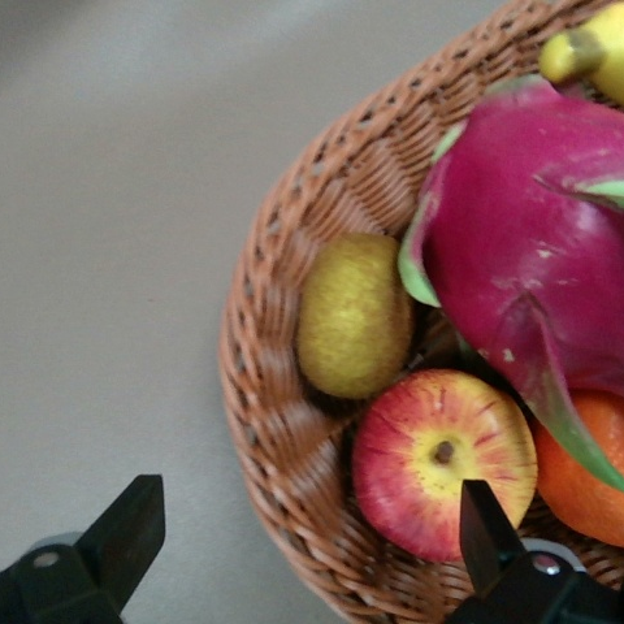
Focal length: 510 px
<question>After a quarter turn clockwise of the image, which of the large pink dragon fruit at column 555, row 241 or the apple at column 440, row 429 lies closer to the right edge?</question>
<answer>the large pink dragon fruit</answer>
<question>Seen from the wrist camera, if a straight sideways move brings the gripper against the apple at column 440, row 429, which side of the apple at column 440, row 429, right or left, stays untouched?</question>
<answer>right</answer>
<question>Pushing the apple at column 440, row 429 over toward the large pink dragon fruit at column 555, row 241: left or right, camera view?</question>
<answer>right</answer>
<question>Going to the large pink dragon fruit at column 555, row 241 and then back again, does the gripper move rightward first, in the camera's view?</question>
<answer>yes</answer>
